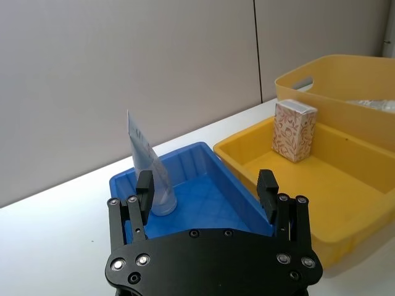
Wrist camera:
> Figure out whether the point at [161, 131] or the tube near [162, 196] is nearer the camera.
The tube near [162, 196]
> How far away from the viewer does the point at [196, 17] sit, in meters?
0.487 m
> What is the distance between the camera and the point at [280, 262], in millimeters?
108 mm
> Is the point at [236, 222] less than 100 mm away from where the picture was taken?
No
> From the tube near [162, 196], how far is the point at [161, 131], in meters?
0.259 m
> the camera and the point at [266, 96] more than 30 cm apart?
Yes
